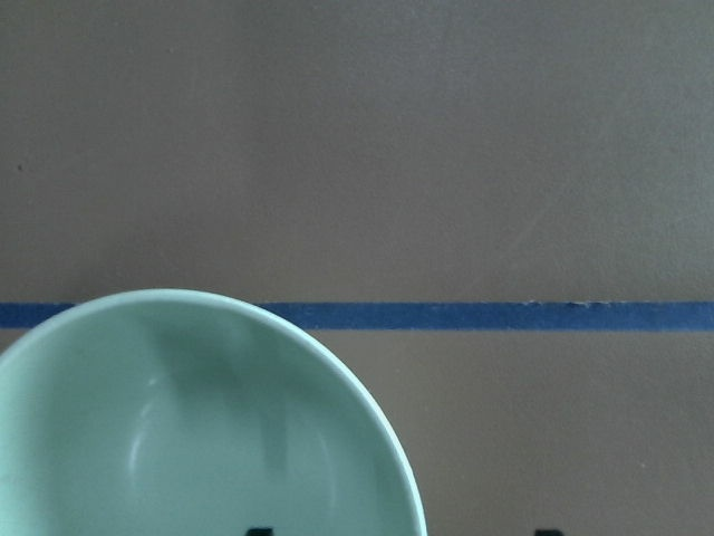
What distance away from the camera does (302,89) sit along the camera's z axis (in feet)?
0.635

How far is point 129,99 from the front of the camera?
0.199 m

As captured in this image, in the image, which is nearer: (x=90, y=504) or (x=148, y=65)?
(x=90, y=504)

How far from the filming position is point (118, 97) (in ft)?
0.654

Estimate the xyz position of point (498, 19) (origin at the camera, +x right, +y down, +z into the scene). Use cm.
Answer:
(5.1, -9.0, 18.9)

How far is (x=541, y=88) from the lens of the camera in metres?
0.186

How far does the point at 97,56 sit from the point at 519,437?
8.41 inches

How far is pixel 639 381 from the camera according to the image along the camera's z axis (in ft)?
0.590

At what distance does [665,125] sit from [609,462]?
0.120 m

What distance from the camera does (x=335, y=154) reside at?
19.1 centimetres

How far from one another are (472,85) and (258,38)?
83 mm

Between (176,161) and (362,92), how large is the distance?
7.5cm

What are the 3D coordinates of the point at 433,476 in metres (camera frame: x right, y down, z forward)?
(0.027, 0.075, 0.184)

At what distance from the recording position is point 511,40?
0.188 m

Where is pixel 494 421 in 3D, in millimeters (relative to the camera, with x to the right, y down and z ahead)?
(48, 55, 183)

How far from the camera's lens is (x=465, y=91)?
18.9cm

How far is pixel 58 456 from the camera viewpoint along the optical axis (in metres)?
0.173

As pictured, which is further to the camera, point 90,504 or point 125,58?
point 125,58

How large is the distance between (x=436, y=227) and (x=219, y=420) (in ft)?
0.344

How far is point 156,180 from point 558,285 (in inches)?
6.04
